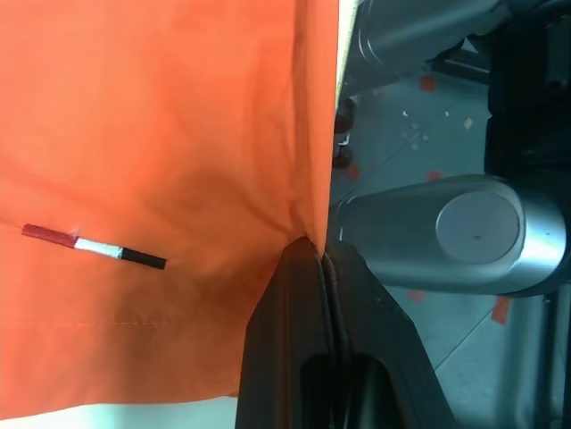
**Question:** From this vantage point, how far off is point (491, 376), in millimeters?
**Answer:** Roughly 1060 mm from the viewpoint.

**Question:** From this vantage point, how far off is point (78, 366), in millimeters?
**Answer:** Roughly 99 mm from the viewpoint.

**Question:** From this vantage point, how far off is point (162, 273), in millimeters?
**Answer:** Roughly 101 mm from the viewpoint.

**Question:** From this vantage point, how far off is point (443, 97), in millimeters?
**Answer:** Roughly 1097 mm from the viewpoint.

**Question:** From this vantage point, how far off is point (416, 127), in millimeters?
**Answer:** Roughly 1059 mm from the viewpoint.

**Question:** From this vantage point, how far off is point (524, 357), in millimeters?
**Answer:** Roughly 1080 mm from the viewpoint.

